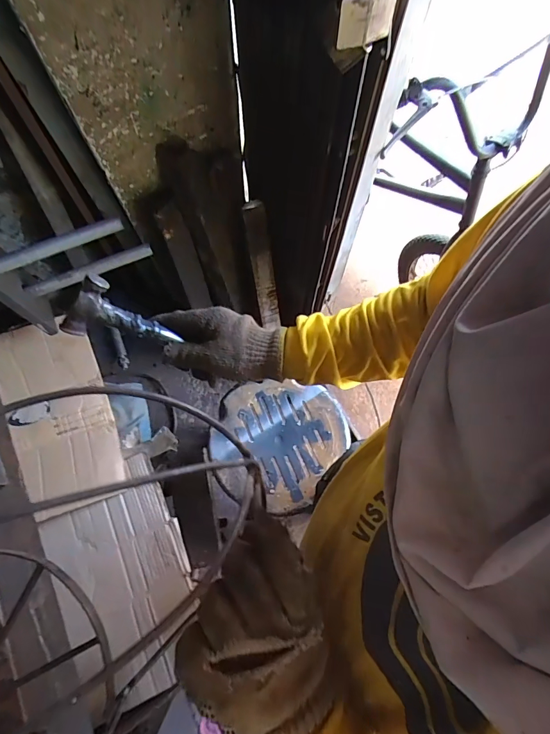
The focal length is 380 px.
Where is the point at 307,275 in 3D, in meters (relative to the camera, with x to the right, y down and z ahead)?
(0.088, -0.249, 1.045)

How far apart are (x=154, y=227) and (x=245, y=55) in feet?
1.35

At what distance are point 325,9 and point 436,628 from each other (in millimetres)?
513

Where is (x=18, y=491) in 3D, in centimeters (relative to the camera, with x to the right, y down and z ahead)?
(-32.3, 15.7, 48.5)

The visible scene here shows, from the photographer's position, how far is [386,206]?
125.5 cm

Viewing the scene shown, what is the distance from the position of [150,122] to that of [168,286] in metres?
0.54

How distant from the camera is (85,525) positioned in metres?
0.80

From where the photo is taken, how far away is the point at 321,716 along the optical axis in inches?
9.67

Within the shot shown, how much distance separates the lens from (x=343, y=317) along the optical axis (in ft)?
1.38

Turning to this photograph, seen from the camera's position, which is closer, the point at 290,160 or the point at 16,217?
the point at 290,160

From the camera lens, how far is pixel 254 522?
0.808 feet

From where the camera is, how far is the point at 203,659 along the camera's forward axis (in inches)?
8.58

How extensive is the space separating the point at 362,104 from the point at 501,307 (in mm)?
424

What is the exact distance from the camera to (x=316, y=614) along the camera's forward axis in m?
0.25

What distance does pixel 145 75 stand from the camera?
0.67m

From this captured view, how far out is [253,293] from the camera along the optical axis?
107.0cm

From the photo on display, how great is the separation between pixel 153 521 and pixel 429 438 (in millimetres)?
744

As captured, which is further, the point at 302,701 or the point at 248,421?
the point at 248,421

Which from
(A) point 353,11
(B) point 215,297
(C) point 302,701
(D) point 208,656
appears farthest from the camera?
(B) point 215,297

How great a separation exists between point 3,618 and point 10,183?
918mm

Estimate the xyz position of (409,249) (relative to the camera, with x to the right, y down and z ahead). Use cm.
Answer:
(42.2, -36.6, 120.2)

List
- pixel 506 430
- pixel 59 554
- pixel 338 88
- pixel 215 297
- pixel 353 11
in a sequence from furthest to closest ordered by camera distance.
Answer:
1. pixel 215 297
2. pixel 59 554
3. pixel 338 88
4. pixel 353 11
5. pixel 506 430

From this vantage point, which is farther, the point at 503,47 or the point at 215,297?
the point at 215,297
